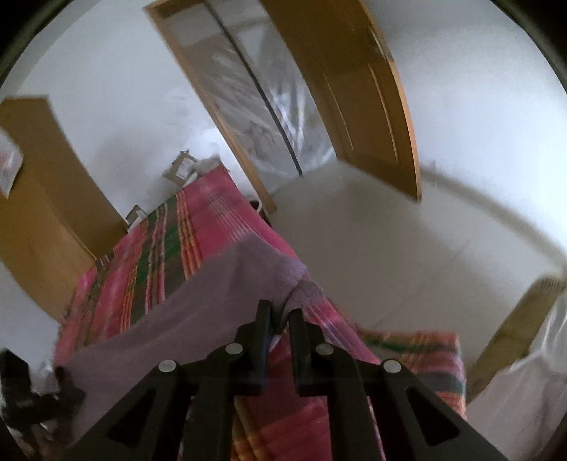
Between the spot at (352, 333) and the spot at (104, 166), how much farther out is the latter in centimeters? Digits only. -> 94.6
Between the spot at (463, 187) and the spot at (353, 119), how much farther out is the latter in centimeters? Digits only. -> 34.2
Between the spot at (312, 407) and the spot at (405, 155), how much farther out is the latter in centimeters? Digits only. -> 86.9
what depth is the spot at (387, 325) at
Answer in centimeters. Digits only. -> 73.2
Work out how far the spot at (387, 325) is from the spot at (405, 155). Answer in centimeters. Digits only. -> 88.3
how far is it the spot at (104, 166) to the spot at (353, 119)
Answer in centimeters. Digits only. -> 178.4
How far is the spot at (352, 333) from the spot at (312, 407) in centimeters? Digits only. -> 5.4
